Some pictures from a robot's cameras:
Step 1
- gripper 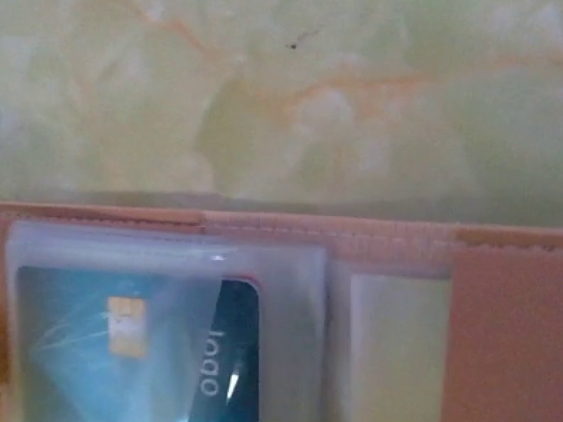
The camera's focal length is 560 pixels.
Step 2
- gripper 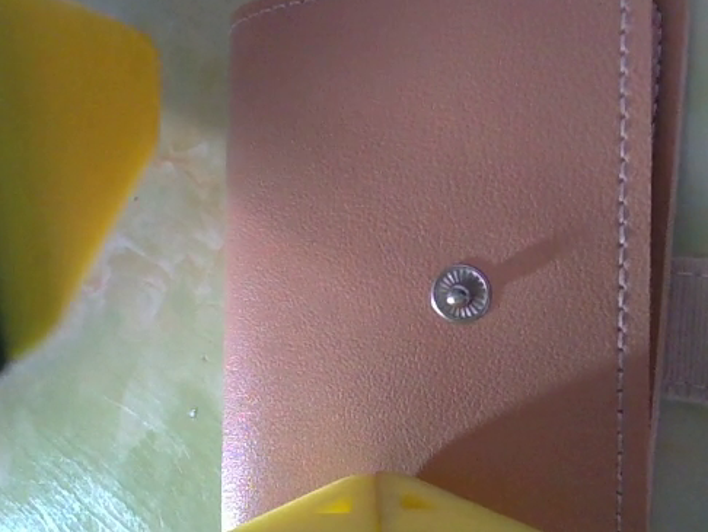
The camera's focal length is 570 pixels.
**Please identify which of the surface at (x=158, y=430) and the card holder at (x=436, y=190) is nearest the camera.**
Looks like the card holder at (x=436, y=190).

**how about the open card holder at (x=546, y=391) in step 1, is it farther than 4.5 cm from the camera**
yes

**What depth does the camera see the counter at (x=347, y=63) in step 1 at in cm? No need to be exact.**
It's roughly 9 cm from the lens.

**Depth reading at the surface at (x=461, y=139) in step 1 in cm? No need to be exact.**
Roughly 9 cm.

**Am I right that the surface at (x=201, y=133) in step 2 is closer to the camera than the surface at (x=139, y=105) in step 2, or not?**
no

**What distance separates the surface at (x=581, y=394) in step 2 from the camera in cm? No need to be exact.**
Maybe 8 cm.

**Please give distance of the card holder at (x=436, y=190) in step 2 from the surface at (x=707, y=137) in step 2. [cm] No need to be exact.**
It comes to 4 cm.

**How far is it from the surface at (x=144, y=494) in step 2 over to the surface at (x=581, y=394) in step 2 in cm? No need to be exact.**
Best guess: 11 cm.

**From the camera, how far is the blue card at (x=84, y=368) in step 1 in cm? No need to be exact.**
Close to 10 cm.

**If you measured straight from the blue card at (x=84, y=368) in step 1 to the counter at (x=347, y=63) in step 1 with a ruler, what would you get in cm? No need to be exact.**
The distance is about 7 cm.

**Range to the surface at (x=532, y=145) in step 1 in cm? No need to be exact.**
I'd say 8 cm.

